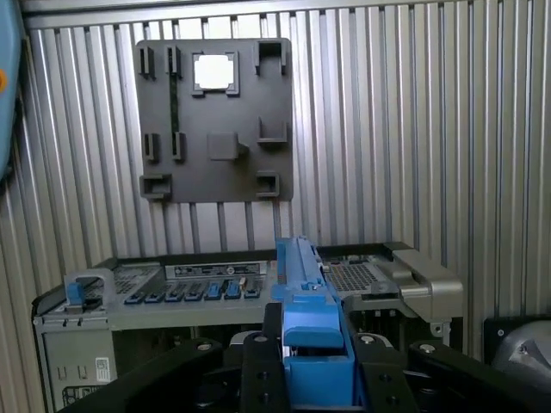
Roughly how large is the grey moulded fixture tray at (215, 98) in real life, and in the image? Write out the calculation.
Real size ≈ 21.4 cm
Edge pixels: (212, 39), (215, 202)
Size in pixels = √((215 - 212)² + (202 - 39)²) = 163 px
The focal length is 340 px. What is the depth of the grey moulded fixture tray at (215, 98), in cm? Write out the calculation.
Depth = focal length × real size / size in pixels = 340 × 21.4 / 163 = 44.6 cm
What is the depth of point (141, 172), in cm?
46.6
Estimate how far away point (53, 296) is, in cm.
33.9
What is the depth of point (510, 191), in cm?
47.9
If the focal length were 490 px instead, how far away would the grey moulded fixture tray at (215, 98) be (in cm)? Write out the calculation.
Depth = focal length × real size / size in pixels = 490 × 21.4 / 163 = 64.3 cm
